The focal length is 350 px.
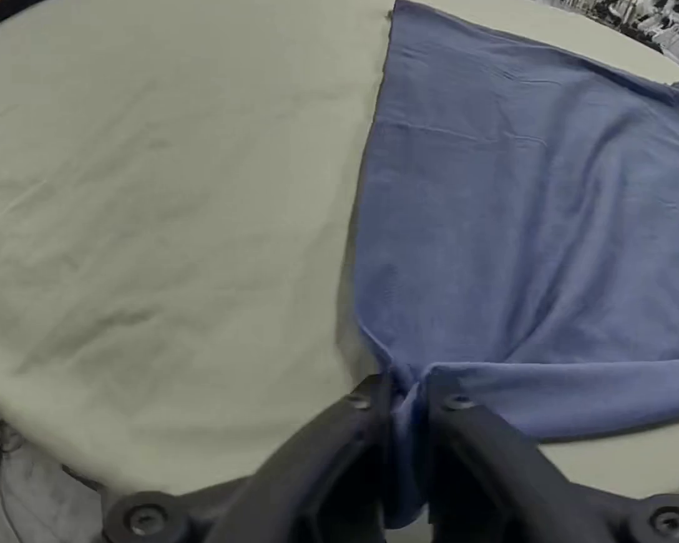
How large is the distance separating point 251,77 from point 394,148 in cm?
12.8

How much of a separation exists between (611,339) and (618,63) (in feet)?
2.069

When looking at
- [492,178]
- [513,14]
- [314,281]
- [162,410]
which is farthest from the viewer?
[513,14]

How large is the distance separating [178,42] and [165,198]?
21.6 centimetres

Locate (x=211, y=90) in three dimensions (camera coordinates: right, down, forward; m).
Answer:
(-0.094, -0.120, 0.217)

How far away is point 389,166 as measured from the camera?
7.13 inches

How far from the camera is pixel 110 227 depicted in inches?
5.87

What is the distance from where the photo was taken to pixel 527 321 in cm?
12.2

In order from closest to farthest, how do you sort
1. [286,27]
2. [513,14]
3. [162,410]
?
[162,410] → [286,27] → [513,14]

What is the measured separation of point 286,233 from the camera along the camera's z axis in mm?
155

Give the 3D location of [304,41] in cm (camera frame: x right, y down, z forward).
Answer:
(-4.0, -20.4, 27.5)

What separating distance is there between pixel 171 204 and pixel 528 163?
0.665 ft

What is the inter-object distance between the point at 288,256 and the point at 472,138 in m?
0.142

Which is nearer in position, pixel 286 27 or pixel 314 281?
pixel 314 281

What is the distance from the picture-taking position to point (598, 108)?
25.6 centimetres

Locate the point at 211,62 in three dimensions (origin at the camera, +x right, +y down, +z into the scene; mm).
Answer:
(-111, -160, 242)

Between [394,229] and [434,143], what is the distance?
0.251 ft

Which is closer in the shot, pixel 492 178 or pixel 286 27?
pixel 492 178

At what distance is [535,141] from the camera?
0.207 m

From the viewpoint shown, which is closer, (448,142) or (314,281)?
(314,281)

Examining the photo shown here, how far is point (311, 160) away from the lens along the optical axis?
0.595 ft

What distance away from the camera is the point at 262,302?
137mm

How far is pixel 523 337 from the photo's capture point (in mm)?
119
